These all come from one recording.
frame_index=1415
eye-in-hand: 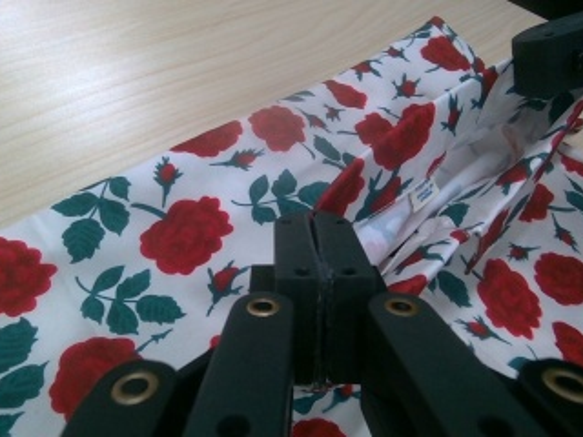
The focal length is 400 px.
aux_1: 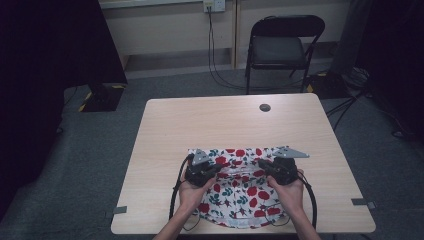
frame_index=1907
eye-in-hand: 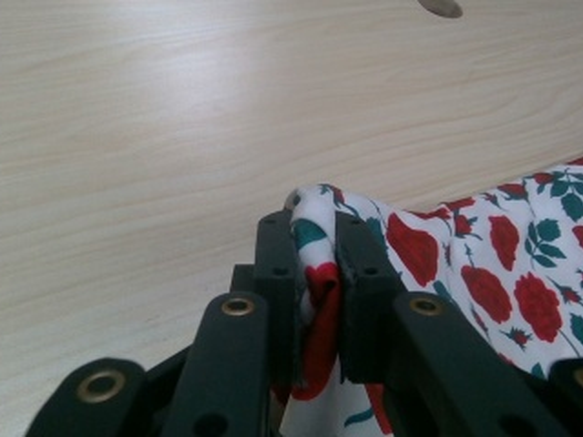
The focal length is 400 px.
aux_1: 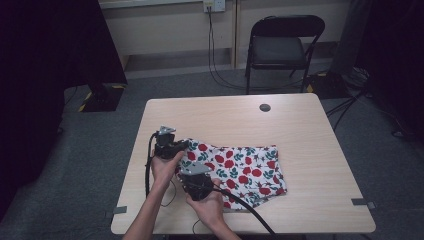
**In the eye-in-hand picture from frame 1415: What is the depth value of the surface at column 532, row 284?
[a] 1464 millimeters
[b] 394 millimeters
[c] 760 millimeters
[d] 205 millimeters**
d

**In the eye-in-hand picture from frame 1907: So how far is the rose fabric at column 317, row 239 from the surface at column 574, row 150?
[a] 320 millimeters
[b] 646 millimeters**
a

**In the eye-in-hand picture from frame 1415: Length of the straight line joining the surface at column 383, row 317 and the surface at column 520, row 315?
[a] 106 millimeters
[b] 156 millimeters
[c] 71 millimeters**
b

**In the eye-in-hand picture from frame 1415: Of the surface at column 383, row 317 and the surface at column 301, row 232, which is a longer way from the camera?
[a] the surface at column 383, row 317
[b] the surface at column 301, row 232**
b

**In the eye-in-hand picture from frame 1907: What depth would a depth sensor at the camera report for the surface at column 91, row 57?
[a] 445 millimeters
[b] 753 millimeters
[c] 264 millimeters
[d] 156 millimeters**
c

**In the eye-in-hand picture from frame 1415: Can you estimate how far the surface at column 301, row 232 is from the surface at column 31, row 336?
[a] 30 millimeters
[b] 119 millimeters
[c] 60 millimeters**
b

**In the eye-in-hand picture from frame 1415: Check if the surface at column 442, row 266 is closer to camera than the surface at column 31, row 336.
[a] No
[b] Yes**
a

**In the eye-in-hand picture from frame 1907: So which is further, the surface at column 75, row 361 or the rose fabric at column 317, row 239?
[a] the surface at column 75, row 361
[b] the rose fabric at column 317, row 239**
a

